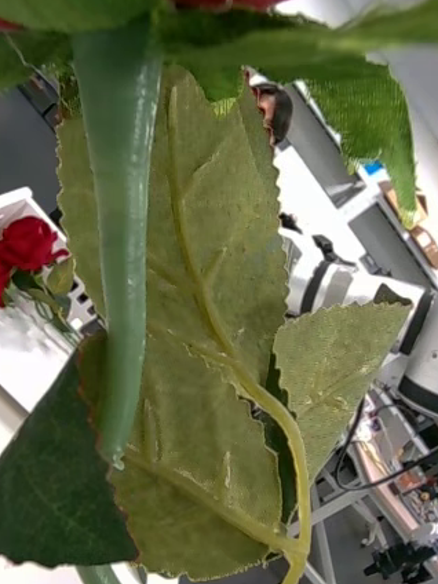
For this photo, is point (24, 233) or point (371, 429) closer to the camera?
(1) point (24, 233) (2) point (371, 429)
1
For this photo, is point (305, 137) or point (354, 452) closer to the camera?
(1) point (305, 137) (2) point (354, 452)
2
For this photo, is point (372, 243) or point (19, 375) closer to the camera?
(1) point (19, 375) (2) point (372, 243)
1
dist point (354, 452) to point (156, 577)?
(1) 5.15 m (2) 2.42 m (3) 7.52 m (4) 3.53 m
2
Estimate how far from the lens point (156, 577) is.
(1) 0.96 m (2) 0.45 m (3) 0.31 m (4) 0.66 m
4
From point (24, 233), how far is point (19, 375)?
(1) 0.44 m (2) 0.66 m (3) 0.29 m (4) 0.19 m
4
